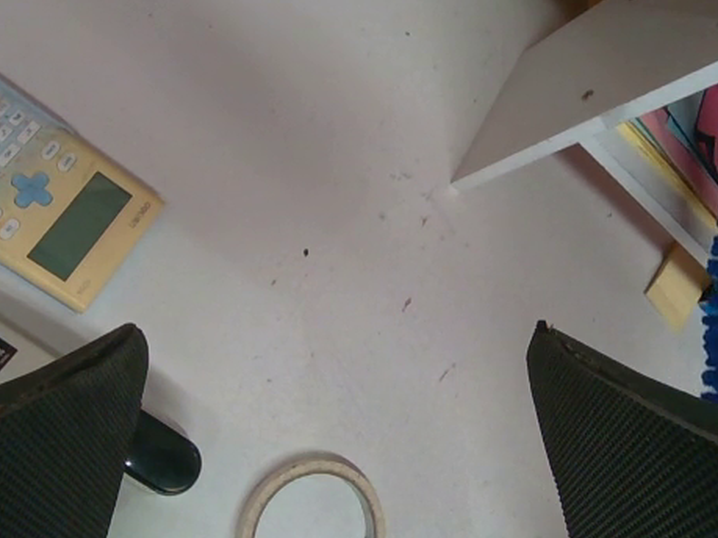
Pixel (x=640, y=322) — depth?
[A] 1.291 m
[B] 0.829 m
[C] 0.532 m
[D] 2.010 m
C
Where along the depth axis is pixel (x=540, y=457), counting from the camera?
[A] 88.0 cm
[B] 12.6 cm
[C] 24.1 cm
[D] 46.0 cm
D
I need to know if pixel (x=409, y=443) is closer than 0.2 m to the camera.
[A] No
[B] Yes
A
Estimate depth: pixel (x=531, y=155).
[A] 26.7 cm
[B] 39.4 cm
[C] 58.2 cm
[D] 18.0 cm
B
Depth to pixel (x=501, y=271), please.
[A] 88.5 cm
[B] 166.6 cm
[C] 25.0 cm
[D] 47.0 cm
D
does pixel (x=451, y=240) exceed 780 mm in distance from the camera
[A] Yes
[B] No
B
